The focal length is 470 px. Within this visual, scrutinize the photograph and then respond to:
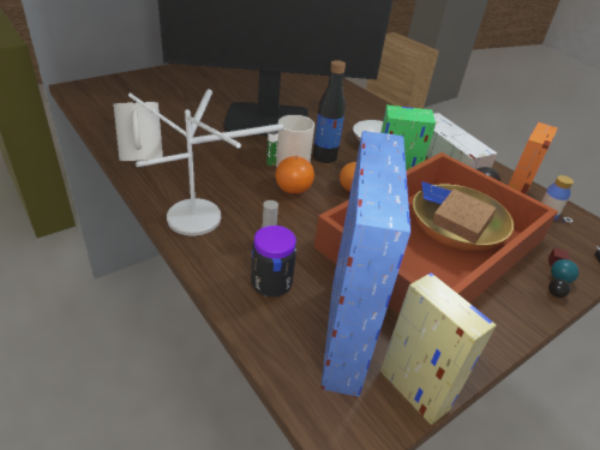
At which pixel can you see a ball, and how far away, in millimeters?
[565,270], 846 millimeters

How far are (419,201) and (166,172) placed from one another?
0.548 meters

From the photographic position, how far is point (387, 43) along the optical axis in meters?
2.188

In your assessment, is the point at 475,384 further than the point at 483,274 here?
No

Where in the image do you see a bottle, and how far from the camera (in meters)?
(330, 117), 1.041 meters

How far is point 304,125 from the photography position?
107.0 cm

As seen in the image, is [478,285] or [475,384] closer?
[475,384]

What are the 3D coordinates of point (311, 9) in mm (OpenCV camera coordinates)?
(26, -497, 1071)

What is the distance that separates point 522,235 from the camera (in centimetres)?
84.6

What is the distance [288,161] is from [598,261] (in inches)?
24.56

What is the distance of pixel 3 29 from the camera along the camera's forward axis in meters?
1.628

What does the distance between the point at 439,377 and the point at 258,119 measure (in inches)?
33.36

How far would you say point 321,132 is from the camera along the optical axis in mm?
1073

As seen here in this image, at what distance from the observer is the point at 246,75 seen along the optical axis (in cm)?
148.7

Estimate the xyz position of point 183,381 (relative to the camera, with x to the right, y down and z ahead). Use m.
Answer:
(-0.383, 0.508, 1.529)

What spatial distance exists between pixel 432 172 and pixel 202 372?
1.005 meters

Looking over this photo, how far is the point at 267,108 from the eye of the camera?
1.241 m

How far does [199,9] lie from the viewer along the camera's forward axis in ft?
3.516

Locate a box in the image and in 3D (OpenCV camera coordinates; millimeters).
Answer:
(532, 157), at (452, -132, 941)
